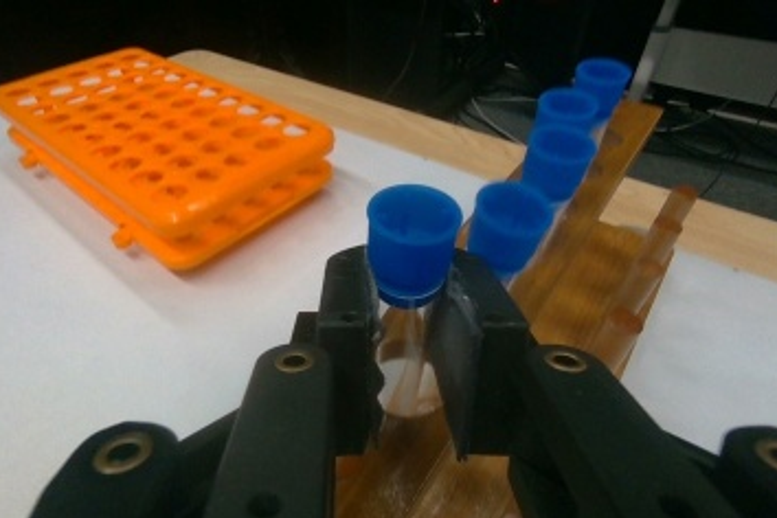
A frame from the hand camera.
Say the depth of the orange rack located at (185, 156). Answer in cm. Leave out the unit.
27.2
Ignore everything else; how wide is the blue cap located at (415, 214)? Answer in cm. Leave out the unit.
1.3
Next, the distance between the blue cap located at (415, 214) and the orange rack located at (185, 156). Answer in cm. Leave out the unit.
23.2
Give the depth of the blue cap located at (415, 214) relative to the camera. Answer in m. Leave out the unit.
0.072
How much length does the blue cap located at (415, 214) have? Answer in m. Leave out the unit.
0.019
